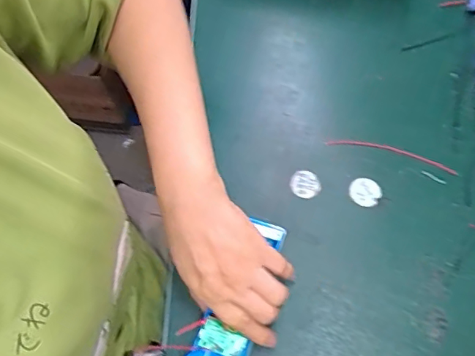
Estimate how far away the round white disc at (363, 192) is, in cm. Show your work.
Endpoints: (348, 193), (382, 193)
Actual size ~ 3.3 cm
Size in pixels = 382 - 348 = 34 px
Focal length ~ 490 px
Distance = focal length * actual size / size in pixels = 490 * 3.3 / 34 = 47.6 cm
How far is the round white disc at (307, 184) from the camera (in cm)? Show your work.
Endpoints: (289, 184), (320, 184)
Actual size ~ 3.0 cm
Size in pixels = 320 - 289 = 31 px
Distance = focal length * actual size / size in pixels = 490 * 3.0 / 31 = 47.4 cm
